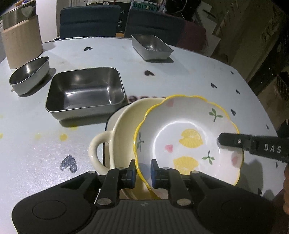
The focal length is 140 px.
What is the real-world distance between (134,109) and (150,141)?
0.048m

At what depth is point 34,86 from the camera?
8.61 inches

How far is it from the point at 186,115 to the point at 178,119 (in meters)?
0.014

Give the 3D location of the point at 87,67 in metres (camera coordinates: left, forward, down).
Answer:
(0.149, 0.305, -0.170)

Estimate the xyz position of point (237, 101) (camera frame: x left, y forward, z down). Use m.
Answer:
(-0.351, 0.412, -0.115)

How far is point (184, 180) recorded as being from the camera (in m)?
0.091

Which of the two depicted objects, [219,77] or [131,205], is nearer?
[131,205]

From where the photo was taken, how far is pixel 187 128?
0.637 feet

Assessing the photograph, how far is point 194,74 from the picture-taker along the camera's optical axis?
16.21 inches

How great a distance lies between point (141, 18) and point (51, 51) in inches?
23.39

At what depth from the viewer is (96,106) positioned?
19.5cm

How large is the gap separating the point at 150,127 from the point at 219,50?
9.969ft

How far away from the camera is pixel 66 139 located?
201 millimetres

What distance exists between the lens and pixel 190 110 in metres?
0.190

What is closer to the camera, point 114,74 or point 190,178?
point 190,178

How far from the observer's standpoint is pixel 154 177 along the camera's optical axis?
0.104 metres

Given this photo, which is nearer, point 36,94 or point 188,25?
point 36,94

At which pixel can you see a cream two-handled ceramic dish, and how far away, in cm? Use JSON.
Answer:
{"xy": [123, 133], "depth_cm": 16.8}
